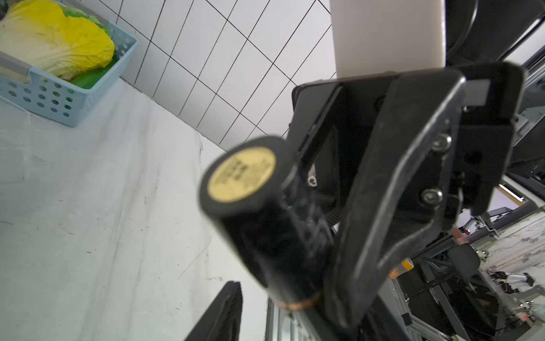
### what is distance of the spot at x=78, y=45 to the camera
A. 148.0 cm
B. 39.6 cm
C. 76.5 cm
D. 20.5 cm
B

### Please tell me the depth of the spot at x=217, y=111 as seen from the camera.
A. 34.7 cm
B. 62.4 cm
B

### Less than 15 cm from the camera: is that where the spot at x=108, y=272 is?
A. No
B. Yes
A

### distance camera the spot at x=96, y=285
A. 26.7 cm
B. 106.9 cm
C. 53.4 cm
A

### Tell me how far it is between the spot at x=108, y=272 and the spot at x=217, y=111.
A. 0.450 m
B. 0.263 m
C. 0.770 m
A

